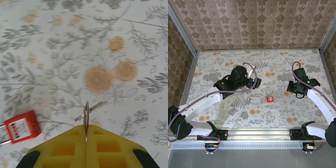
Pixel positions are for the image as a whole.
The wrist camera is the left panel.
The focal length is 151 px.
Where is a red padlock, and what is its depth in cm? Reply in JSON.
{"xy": [22, 127], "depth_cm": 22.3}
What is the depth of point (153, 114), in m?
0.20
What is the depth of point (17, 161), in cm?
25.2
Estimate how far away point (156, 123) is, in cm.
20.0
